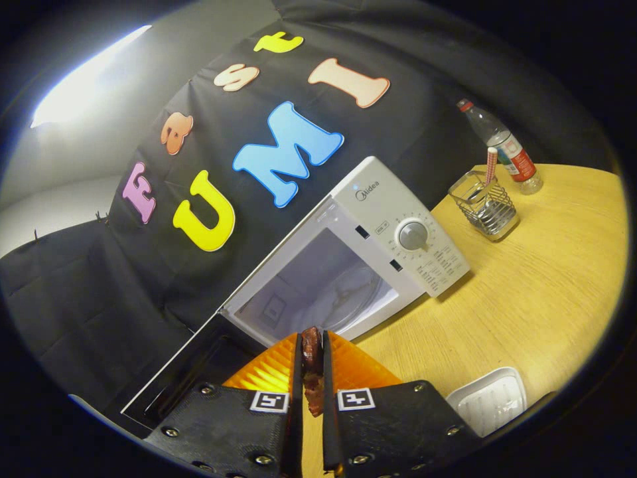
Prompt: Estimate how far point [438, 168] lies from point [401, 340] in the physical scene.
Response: 54.2cm

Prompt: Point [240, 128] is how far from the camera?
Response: 69.2cm

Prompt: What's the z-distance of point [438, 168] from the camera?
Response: 54.5cm

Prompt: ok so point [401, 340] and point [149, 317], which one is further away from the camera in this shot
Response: point [149, 317]

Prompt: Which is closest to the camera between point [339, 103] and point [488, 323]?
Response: point [488, 323]

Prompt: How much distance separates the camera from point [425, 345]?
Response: 23.7cm

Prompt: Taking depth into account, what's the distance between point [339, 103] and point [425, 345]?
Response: 74.9cm

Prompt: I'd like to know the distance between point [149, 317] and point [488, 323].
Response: 122.8cm

